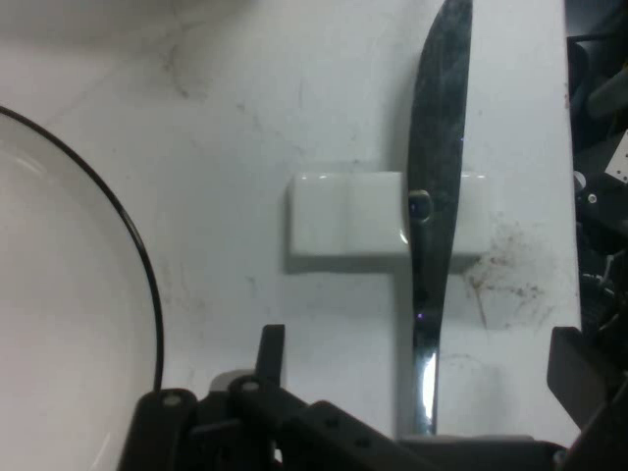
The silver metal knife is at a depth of 198 millimeters.
